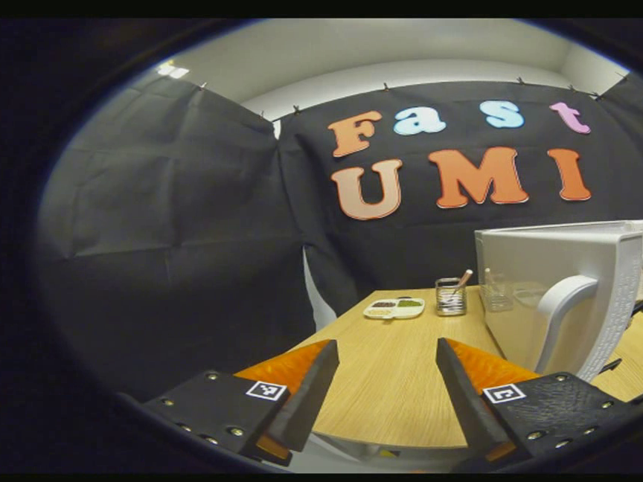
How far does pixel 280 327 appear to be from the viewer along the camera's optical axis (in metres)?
1.042

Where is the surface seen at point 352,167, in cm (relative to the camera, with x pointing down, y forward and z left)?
(-41.4, 112.3, -13.8)

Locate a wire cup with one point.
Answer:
(451, 297)

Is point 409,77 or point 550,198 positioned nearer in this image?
point 550,198

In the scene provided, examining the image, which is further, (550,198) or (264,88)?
(264,88)

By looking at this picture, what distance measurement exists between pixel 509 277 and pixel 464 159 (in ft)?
2.608

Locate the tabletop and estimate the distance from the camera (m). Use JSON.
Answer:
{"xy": [390, 373], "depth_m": 0.321}

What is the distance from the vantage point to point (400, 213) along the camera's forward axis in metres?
0.981

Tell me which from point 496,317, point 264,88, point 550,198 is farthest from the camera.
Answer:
point 264,88

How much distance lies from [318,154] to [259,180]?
0.355 metres

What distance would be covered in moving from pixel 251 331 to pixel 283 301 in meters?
0.236

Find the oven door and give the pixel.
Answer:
(561, 291)

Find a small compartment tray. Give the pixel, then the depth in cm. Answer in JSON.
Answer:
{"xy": [394, 307], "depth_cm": 64.7}

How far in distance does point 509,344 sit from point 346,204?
3.192 ft

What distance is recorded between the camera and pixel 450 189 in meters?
0.860

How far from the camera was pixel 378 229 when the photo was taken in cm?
104.0

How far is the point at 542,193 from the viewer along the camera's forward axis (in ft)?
2.093

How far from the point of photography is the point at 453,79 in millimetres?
960

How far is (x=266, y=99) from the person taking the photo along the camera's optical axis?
1.758 meters

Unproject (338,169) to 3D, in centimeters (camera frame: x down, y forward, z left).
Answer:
(-41.5, 116.4, -7.4)

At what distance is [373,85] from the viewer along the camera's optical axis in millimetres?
1287
